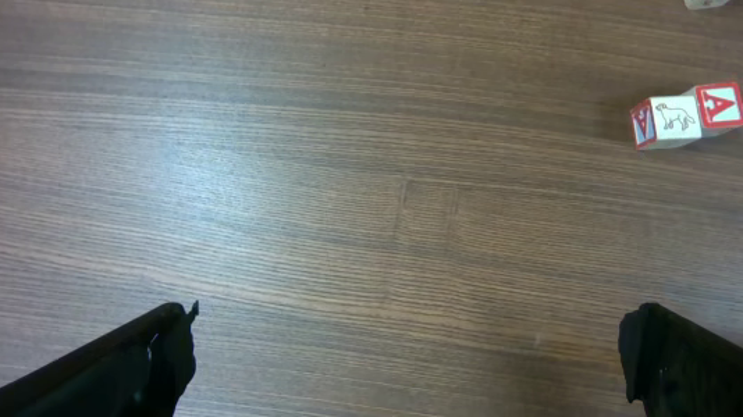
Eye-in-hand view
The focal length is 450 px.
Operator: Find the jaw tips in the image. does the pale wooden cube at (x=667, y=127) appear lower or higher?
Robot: Higher.
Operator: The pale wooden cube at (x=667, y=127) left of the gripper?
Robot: No.
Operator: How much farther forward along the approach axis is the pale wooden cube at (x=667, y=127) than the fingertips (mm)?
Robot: 201 mm.
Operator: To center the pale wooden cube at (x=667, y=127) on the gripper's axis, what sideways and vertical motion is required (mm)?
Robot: Right 161 mm and down 31 mm.
